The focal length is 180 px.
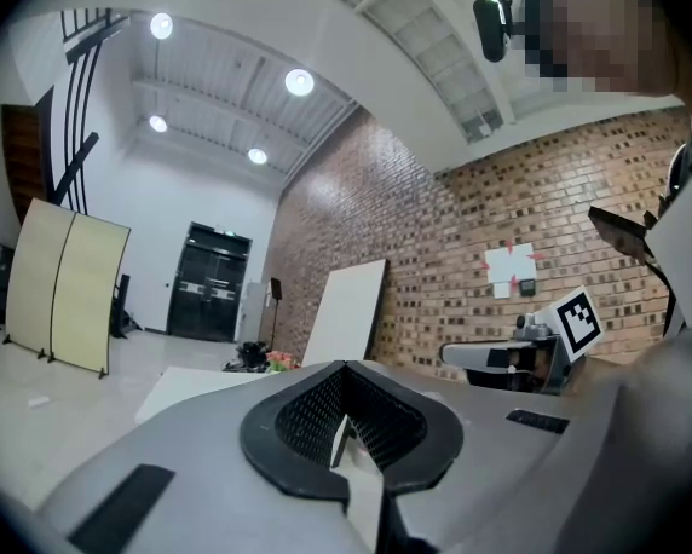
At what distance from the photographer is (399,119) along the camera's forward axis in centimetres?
99.2

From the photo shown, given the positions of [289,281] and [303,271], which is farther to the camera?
[289,281]

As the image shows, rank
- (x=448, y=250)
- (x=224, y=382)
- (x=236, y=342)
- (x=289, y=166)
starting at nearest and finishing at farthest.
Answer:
(x=224, y=382) → (x=448, y=250) → (x=236, y=342) → (x=289, y=166)

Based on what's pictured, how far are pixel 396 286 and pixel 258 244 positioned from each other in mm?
5272

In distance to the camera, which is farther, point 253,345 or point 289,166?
point 289,166

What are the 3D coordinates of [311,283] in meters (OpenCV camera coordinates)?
(-0.529, 0.103, 2.778)

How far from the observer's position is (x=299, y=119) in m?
3.85

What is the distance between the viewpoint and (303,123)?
4011 mm

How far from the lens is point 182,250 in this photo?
13.265ft

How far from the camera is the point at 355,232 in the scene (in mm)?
2204

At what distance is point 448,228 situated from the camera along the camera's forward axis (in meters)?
1.29

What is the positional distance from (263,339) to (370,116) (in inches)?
205.11

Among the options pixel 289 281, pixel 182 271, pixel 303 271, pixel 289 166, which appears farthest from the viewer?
pixel 289 166

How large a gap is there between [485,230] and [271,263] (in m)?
4.89

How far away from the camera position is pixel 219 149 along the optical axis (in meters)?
4.52

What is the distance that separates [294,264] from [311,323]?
142.5 centimetres

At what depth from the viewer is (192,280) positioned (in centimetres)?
426.4

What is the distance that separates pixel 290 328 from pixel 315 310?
2.691 ft

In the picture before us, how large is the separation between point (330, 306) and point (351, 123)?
11.860 feet

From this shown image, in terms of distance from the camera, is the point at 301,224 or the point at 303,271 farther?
the point at 301,224

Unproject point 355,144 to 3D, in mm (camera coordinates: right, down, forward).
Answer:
(166, -2286, 2733)

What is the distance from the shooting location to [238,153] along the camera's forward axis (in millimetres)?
4917

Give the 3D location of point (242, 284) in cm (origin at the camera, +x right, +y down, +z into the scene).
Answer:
(-318.7, 25.5, 518.7)
